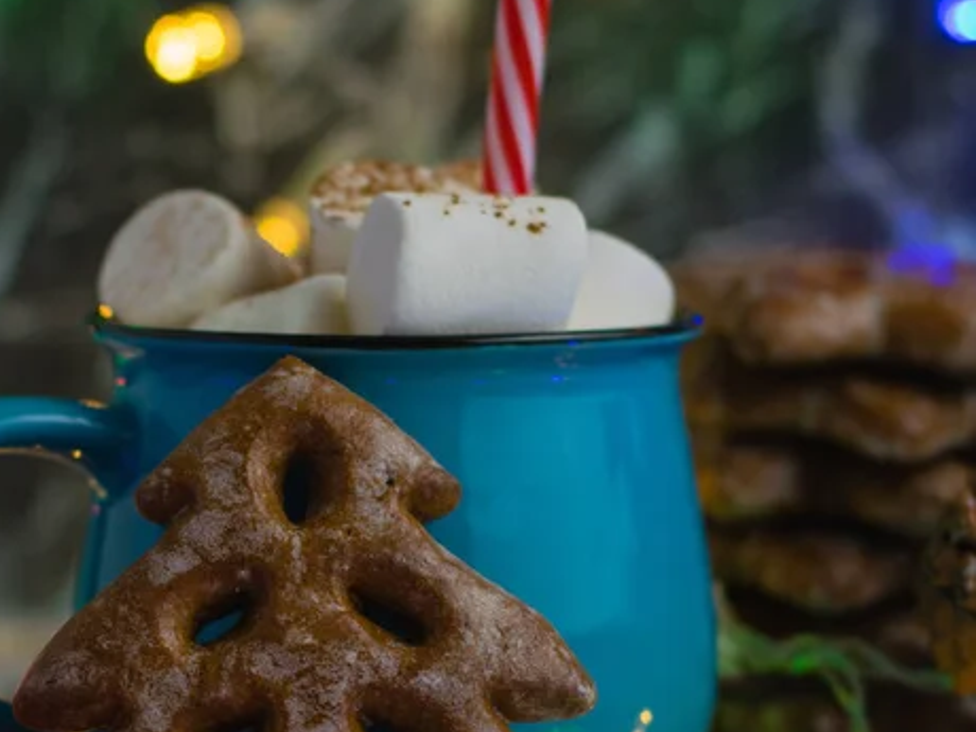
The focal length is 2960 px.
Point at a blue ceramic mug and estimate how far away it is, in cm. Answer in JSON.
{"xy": [514, 520], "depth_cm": 41.4}
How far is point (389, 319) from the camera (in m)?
0.41
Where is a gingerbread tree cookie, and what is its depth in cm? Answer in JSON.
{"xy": [300, 660], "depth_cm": 38.5}
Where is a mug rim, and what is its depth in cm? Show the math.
Pixel: (391, 340)
Edge pixels: (94, 332), (692, 336)
Size in the image = √((692 − 94)² + (336 − 332)²) = 598 px
Actual size ≈ 8.6 cm
Distance from the camera = focal length × actual size ÷ size in the image = 2960 × 8.6 ÷ 598 = 42.6 cm
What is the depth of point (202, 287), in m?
0.43
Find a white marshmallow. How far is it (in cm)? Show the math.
Pixel: (465, 266)
Edge pixels: (349, 274), (586, 255)
Size in the image = √((586 − 349)² + (274 − 255)²) = 238 px
Actual size ≈ 3.3 cm
Distance from the camera = focal length × actual size ÷ size in the image = 2960 × 3.3 ÷ 238 = 41.0 cm
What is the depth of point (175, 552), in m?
0.39
